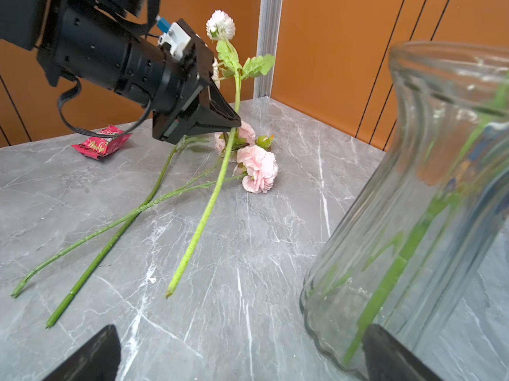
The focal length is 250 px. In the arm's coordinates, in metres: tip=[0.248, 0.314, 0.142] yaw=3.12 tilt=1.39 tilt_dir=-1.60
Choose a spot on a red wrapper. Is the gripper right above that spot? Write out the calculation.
Red wrapper: pixel (100, 145)
Spot straight below the gripper: below the picture
Gap right in the picture: about -0.239 m
Gap up in the picture: about 0.357 m
Picture right, in the arm's axes = (cos(yaw), sin(yaw)) = (cos(3.12), sin(3.12)) = (-1.000, 0.022)
Picture up, in the arm's axes = (-sin(yaw), cos(yaw)) = (-0.022, -1.000)
Move = gap right * picture right + gap up * picture up = -0.239 * (-1.000, 0.022) + 0.357 * (-0.022, -1.000) = (0.231, -0.362) m
New position = tip + move = (0.248, 0.314) + (0.231, -0.362) = (0.479, -0.048) m
Length of the move = sqrt(0.231^2 + (-0.362)^2) = 0.429 m
Lined up (within 0.02 m)? 0.429 >= 0.02, so no
